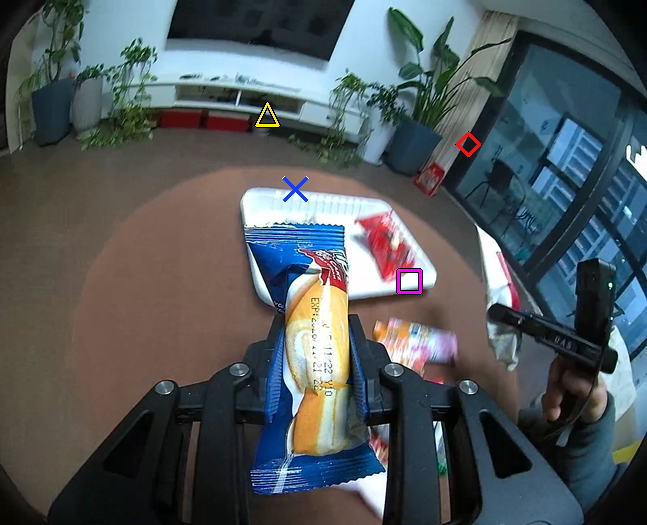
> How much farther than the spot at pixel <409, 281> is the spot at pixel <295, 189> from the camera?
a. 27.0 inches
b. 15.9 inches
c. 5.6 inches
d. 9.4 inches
c
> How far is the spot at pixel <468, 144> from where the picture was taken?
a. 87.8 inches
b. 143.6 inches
a
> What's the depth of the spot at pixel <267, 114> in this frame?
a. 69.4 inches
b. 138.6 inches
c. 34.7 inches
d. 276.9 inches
a
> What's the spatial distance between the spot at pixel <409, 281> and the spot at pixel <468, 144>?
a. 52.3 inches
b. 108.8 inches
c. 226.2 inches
b
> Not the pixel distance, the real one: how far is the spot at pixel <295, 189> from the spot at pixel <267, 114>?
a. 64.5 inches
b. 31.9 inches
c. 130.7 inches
a
